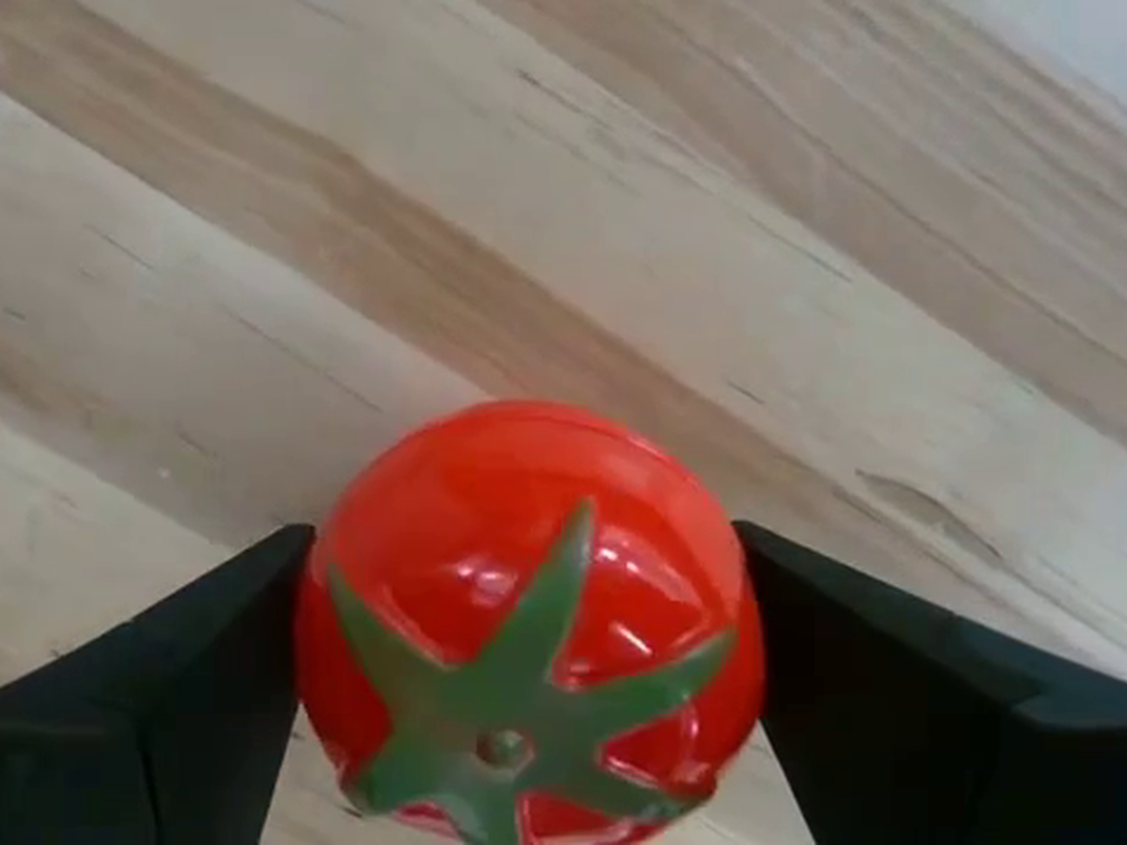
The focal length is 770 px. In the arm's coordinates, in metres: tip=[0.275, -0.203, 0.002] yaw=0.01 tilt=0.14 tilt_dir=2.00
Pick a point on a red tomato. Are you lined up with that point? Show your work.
Red tomato: at (522, 620)
Spot straight below the gripper: (527, 554)
Error right in the picture ~ -0.002 m
Error up in the picture ~ 0.007 m (measured in the arm's xy plane; from this camera angle, the point appears below the landing spot)
Picture right, in the arm's axes = (cos(yaw), sin(yaw)) = (cos(0.01), sin(0.01)) = (1.000, 0.010)
Picture up, in the arm's axes = (-sin(yaw), cos(yaw)) = (-0.010, 1.000)
Move = error right * picture right + error up * picture up = -0.002 * (1.000, 0.010) + 0.007 * (-0.010, 1.000) = (-0.002, 0.007) m
New position = tip + move = (0.275, -0.203) + (-0.002, 0.007) = (0.273, -0.196) m
Distance to move = sqrt((-0.002)**2 + 0.007**2) = 0.007 m
Lined up (within 0.02 m)? 0.007 < 0.02, so yes
